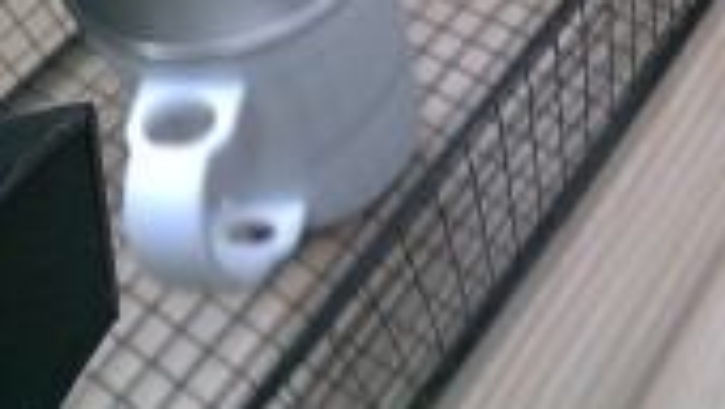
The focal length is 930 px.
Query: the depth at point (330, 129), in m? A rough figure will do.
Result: 0.27 m.
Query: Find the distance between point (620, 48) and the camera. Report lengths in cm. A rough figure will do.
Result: Approximately 33 cm.
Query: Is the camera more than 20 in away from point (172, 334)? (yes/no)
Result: No.
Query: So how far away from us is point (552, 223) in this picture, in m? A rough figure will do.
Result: It's 0.30 m away.
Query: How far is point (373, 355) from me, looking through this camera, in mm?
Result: Estimated at 294 mm.
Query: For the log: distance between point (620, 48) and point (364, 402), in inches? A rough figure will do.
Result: Looks like 6 in.
